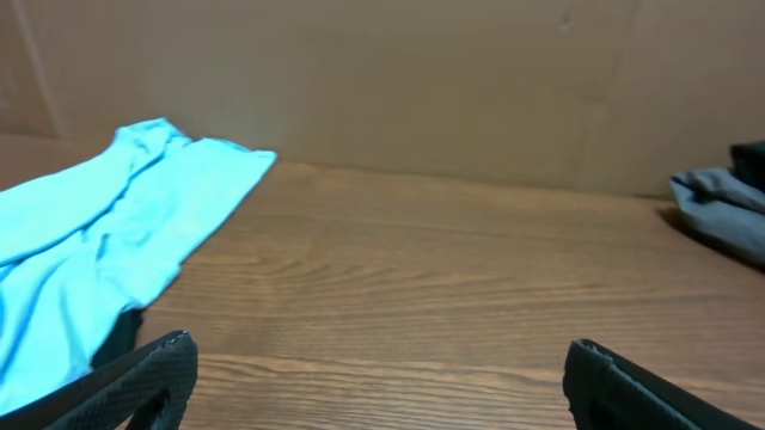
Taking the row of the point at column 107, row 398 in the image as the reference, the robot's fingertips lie above it.
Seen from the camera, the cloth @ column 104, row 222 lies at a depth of 381 millimeters.
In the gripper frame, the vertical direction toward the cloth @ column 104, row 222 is down.
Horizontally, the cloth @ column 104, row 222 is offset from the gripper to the left.
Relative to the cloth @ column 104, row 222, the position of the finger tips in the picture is lower.
